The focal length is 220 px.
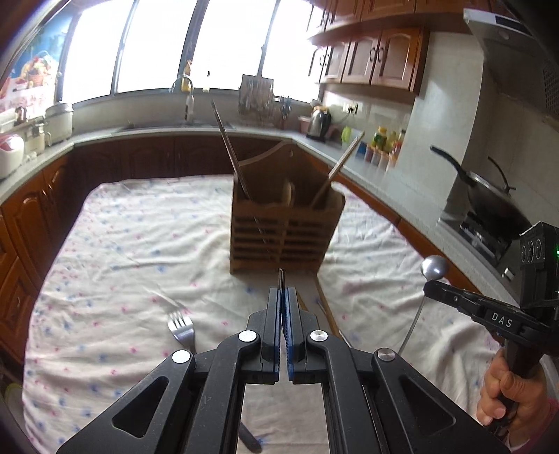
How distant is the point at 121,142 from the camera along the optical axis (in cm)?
96.0

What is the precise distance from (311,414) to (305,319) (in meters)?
0.188

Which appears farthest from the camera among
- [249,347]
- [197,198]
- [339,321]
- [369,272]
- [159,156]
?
[159,156]

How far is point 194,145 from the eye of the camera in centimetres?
117.6

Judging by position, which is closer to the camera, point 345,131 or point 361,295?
point 361,295

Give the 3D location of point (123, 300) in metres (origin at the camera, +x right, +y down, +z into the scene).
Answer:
(-0.233, 0.088, 0.248)

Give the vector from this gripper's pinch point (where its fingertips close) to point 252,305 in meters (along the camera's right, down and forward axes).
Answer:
(-0.043, 0.060, 0.175)

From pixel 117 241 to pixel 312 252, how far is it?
1.235ft

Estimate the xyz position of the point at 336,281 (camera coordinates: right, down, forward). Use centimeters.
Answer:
(10.0, 7.6, 38.3)

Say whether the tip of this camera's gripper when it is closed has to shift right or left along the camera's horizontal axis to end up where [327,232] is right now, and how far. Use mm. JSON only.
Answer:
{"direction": "right", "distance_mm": 71}

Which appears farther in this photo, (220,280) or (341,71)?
(341,71)

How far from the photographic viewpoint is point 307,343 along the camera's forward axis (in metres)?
0.078

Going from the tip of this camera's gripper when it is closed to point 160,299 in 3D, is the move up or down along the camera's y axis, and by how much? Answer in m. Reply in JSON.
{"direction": "down", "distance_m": 0.051}

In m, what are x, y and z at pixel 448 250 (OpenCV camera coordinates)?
(0.491, 0.032, 0.501)

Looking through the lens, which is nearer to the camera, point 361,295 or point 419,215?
point 361,295

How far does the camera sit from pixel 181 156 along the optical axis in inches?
46.64

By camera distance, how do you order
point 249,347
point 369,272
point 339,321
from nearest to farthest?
point 249,347 < point 339,321 < point 369,272

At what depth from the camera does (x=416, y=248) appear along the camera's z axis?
0.611m

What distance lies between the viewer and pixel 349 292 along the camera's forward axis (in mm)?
366

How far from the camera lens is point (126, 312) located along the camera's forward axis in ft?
0.773

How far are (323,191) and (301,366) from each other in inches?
12.54

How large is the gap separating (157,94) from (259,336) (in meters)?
1.948

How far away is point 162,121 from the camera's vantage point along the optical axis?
1385mm

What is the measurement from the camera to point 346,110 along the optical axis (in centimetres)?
165.7

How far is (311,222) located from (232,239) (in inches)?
4.68

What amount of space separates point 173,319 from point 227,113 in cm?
180.7

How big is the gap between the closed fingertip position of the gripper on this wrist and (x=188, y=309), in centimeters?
20.3
